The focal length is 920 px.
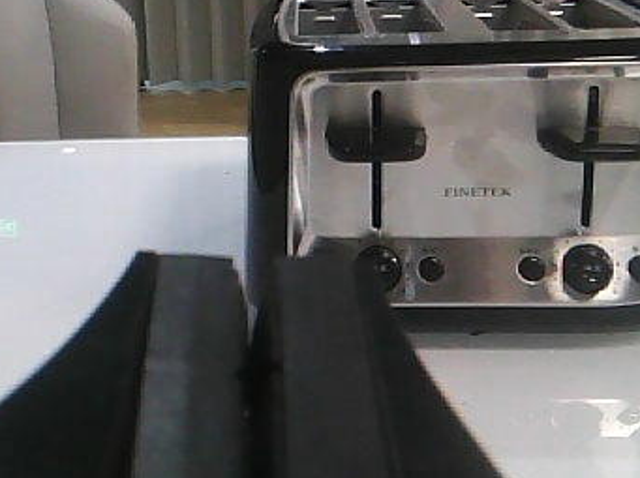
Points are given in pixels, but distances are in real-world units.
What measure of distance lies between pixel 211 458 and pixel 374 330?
28mm

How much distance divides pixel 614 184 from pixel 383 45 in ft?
0.48

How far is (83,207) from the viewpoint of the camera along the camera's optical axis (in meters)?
0.76

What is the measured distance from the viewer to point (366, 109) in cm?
50.3

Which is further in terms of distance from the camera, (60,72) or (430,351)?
(60,72)

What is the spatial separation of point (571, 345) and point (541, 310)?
32 millimetres

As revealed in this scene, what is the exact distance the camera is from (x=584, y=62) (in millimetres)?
491

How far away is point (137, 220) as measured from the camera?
0.73m

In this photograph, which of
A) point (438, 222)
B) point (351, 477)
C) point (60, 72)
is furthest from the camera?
point (60, 72)

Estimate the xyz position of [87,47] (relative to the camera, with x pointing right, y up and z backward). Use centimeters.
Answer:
(-41.9, 34.2, -160.9)

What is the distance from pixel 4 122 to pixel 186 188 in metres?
0.93

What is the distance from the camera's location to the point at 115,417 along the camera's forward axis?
0.272ft

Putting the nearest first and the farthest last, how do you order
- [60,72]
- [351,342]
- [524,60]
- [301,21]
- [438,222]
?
[351,342] → [524,60] → [438,222] → [301,21] → [60,72]

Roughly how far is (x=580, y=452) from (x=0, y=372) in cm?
30.8

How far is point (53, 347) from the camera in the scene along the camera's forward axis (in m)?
0.55

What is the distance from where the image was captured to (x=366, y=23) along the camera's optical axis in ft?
1.91

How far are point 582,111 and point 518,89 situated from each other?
3.6 centimetres

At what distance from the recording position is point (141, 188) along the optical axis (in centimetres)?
80.0

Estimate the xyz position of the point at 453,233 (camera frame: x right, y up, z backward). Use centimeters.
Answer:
(7.5, 0.4, -53.0)

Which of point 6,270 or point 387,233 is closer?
point 387,233

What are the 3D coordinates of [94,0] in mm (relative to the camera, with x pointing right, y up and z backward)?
(-406, 427, -1602)

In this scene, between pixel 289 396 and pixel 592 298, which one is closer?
pixel 289 396

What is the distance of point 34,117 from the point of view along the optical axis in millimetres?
1626
